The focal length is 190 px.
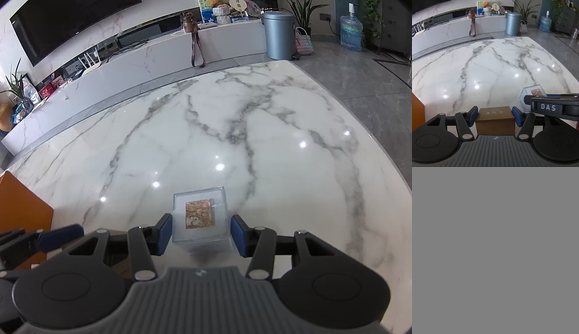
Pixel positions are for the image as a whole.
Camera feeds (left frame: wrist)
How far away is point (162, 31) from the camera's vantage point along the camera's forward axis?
139.9cm

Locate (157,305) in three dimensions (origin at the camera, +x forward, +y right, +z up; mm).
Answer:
(41, -13, -37)

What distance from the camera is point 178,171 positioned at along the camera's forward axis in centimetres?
24.5

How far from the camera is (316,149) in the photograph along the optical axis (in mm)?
221

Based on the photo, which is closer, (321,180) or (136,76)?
(321,180)

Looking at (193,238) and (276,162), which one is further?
(276,162)

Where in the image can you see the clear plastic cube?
(201, 219)

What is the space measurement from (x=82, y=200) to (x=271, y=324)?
30.1 centimetres

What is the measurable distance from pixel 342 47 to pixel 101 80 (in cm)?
242.8

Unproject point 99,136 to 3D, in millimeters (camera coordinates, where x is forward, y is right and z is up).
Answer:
(348, -214, 62)

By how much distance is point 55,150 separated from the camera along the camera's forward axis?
0.377 meters

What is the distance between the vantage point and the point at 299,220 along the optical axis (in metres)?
0.173

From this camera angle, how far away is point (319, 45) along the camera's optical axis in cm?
145.9

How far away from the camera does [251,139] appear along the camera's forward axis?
25.4cm

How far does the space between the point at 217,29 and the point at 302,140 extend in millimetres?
1419

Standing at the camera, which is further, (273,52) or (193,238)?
(273,52)

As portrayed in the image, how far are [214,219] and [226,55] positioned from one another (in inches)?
62.59

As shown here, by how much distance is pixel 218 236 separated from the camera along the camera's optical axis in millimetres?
122
